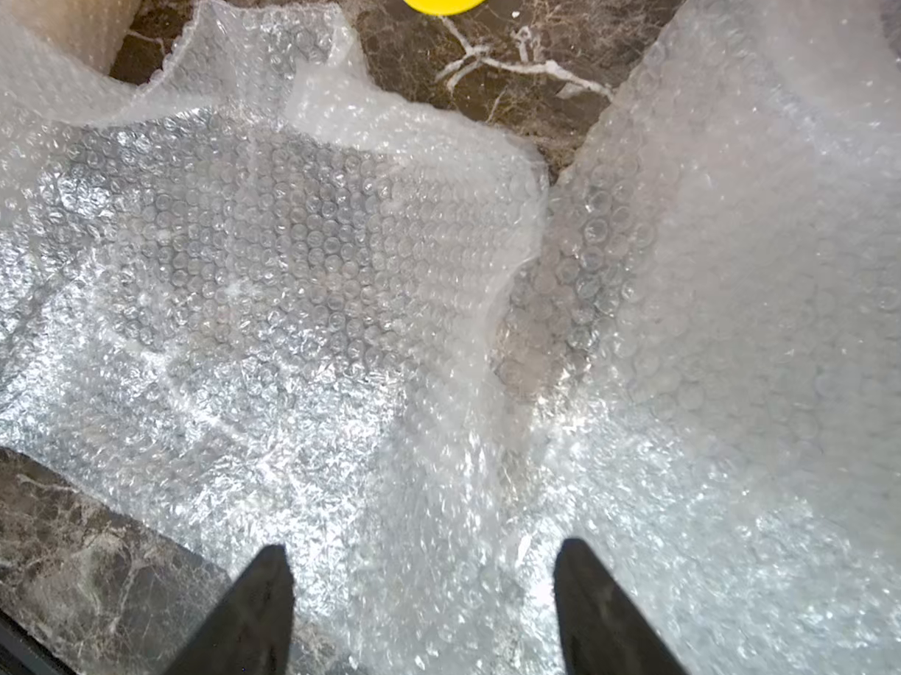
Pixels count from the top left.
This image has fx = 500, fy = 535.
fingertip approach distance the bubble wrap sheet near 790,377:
117 mm
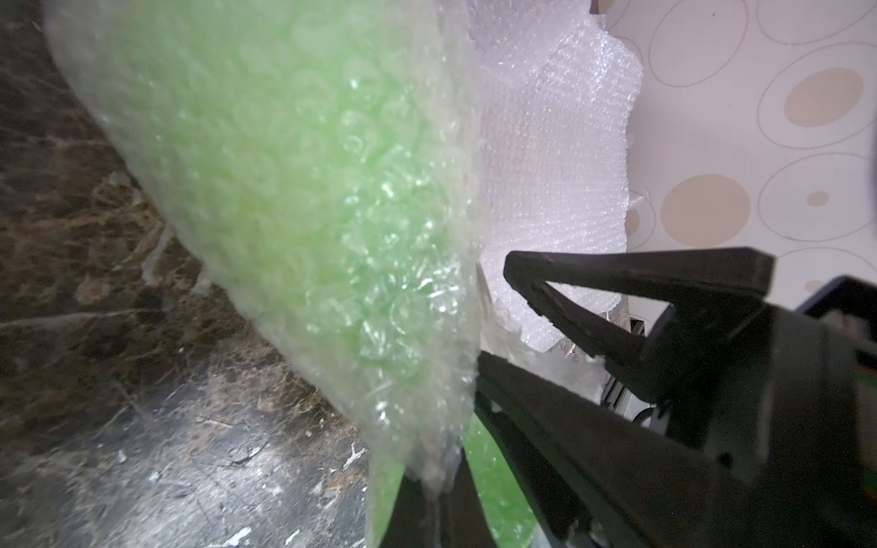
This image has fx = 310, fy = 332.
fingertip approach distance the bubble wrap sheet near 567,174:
297 mm
